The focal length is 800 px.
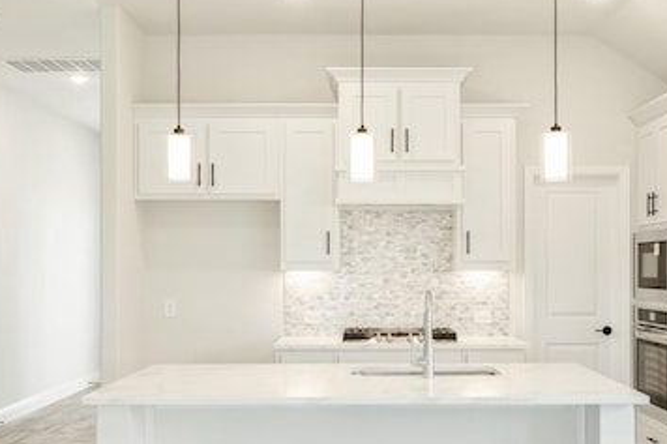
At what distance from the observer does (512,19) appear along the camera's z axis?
17.6 ft

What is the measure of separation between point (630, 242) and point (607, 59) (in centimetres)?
133

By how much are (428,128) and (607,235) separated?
1.56 meters

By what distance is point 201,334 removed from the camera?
5.65m

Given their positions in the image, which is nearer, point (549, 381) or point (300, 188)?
point (549, 381)

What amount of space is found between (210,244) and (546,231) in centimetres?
238

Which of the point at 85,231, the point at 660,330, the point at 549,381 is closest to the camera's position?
the point at 549,381

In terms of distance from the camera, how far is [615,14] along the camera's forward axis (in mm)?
5219

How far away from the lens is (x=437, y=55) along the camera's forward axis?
5.73 m

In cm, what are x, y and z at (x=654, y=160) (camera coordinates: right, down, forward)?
(213, -41, 522)

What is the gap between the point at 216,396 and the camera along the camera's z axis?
2.92m

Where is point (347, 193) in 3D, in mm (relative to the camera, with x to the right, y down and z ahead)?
(94, -182, 5250)

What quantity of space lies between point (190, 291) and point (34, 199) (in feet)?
9.39

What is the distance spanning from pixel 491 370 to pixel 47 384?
5.76 m

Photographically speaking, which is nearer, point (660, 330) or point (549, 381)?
point (549, 381)

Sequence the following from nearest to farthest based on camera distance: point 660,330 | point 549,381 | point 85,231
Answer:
point 549,381 < point 660,330 < point 85,231

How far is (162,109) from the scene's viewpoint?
5.38 metres

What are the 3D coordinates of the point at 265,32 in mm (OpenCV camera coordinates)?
(-479, -1331, 5700)

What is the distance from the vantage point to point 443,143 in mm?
5198

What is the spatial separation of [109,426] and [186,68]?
332cm

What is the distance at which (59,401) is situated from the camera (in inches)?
314

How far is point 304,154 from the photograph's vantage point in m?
5.38

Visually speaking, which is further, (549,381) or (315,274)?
(315,274)
